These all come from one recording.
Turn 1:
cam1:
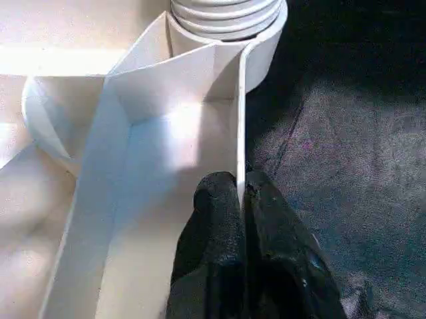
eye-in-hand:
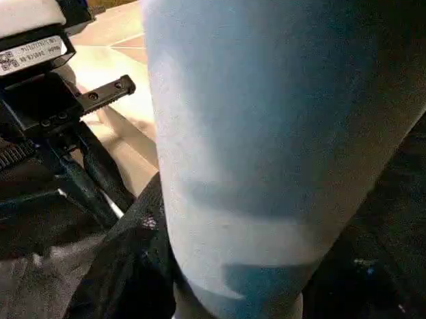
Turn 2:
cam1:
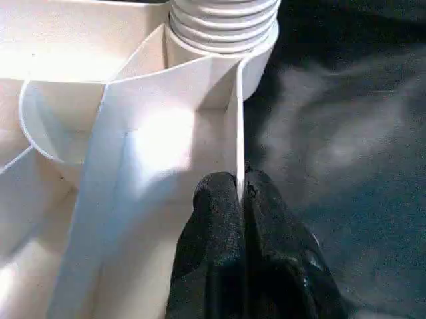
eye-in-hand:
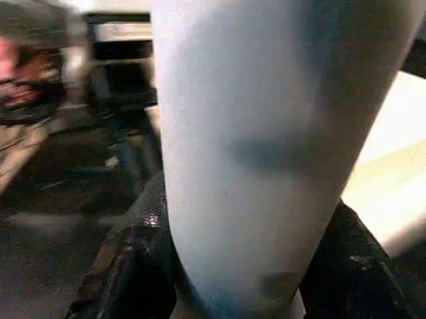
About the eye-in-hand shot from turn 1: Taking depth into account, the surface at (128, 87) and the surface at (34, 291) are 7 inches apart.
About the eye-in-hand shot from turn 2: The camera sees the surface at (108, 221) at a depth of 8 inches.
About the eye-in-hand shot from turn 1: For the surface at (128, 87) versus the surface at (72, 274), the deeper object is the surface at (128, 87).
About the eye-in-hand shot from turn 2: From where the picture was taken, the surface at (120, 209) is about 9 inches away.
